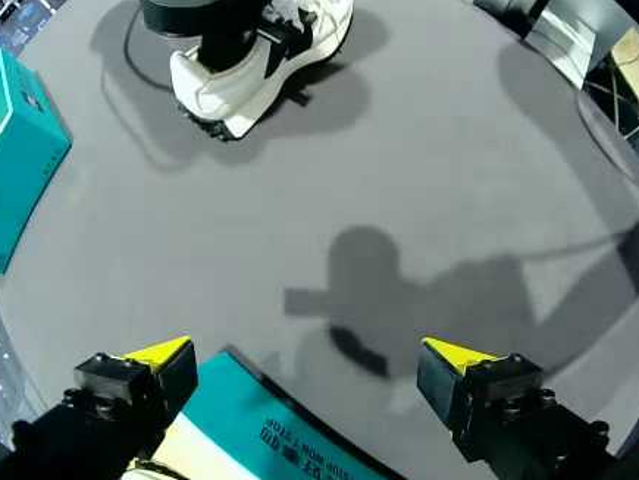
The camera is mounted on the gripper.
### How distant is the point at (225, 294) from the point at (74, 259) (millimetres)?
Roughly 252 mm.

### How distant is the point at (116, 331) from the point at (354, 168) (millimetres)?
Roughly 356 mm.

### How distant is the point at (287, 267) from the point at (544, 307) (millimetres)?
Roughly 305 mm.

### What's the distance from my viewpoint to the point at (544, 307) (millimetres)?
Around 293 mm.

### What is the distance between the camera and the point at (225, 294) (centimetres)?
Approximately 32.2 cm.

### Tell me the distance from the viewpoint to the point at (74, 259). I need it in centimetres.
It's about 34.3 cm away.

